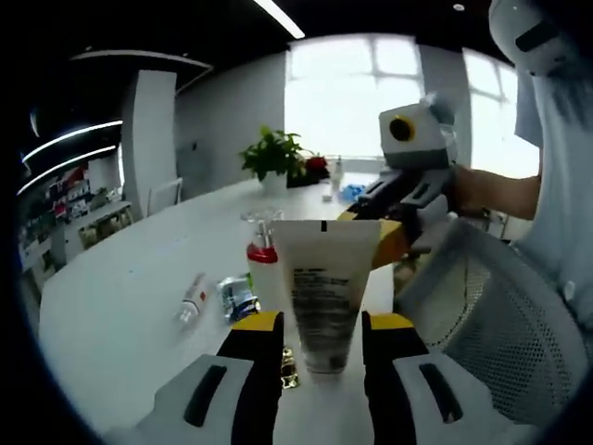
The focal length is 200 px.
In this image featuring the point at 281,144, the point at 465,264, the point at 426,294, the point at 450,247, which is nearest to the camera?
the point at 465,264

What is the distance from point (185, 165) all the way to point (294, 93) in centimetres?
206.4

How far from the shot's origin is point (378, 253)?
121 millimetres

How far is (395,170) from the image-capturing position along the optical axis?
0.195 meters

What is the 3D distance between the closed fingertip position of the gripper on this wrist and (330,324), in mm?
21

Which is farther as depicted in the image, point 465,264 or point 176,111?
point 176,111

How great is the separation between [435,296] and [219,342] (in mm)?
310

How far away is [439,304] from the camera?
21.9 centimetres

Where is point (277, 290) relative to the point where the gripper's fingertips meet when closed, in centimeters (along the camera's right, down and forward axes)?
(-4.1, 1.9, 8.4)

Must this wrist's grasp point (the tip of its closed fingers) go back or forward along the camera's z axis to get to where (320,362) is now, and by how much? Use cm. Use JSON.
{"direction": "forward", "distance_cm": 3.3}

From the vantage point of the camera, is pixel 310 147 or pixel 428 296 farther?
pixel 310 147

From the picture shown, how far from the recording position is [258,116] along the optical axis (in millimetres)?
2167

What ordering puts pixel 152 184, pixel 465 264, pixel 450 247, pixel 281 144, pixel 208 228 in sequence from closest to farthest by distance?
pixel 465 264 < pixel 450 247 < pixel 208 228 < pixel 281 144 < pixel 152 184

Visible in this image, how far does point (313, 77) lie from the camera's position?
1899 millimetres

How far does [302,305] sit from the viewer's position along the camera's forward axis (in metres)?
0.119

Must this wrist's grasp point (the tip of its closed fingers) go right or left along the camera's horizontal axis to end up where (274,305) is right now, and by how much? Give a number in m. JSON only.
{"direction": "left", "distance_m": 0.046}

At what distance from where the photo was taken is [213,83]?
2066mm

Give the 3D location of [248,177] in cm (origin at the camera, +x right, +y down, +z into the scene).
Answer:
(-92.2, -69.3, 251.4)

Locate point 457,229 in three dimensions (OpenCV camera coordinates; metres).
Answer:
(0.191, 0.002, 0.217)

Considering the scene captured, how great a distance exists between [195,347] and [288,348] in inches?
5.29

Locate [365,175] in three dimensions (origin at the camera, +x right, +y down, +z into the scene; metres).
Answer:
(0.425, -0.454, 1.619)

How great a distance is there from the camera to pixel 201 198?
106.0cm

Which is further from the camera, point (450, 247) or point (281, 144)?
point (281, 144)

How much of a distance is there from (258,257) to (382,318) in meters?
0.140

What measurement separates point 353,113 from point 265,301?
2329mm

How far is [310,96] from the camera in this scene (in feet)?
6.569

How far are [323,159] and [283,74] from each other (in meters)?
1.551
